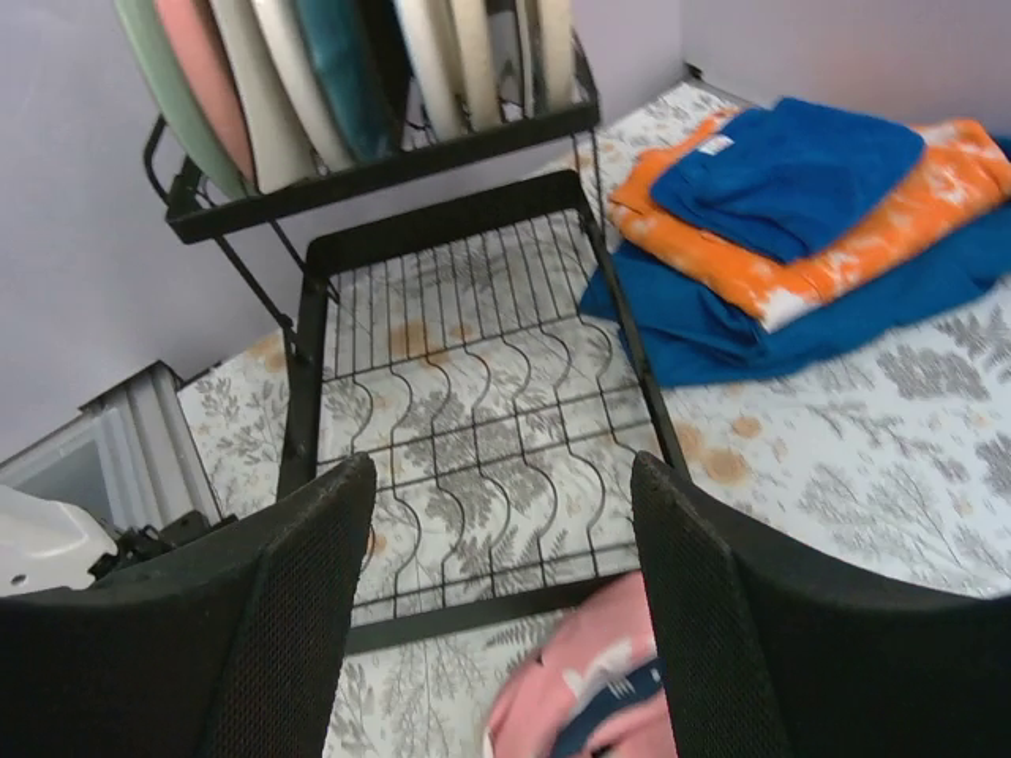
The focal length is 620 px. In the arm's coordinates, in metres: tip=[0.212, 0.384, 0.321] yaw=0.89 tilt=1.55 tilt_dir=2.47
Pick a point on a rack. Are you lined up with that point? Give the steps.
Rack: at (474, 363)
Where the gripper would land if lowered vertically: (604, 693)
Offset right in the picture: about -0.095 m
Offset up in the picture: about 0.284 m
Picture right, in the arm's axes = (cos(yaw), sin(yaw)) = (cos(0.89), sin(0.89)) = (0.629, 0.777)
Picture up, in the arm's axes = (-sin(yaw), cos(yaw)) = (-0.777, 0.629)
Move = offset right * picture right + offset up * picture up = -0.095 * (0.629, 0.777) + 0.284 * (-0.777, 0.629) = (-0.280, 0.105) m
Goal = tip + move = (0.212, 0.384) + (-0.280, 0.105) = (-0.068, 0.489) m
Length of the move = sqrt((-0.280)^2 + 0.105^2) = 0.299 m
Lined up (within 0.02 m)? 0.299 >= 0.02, so no
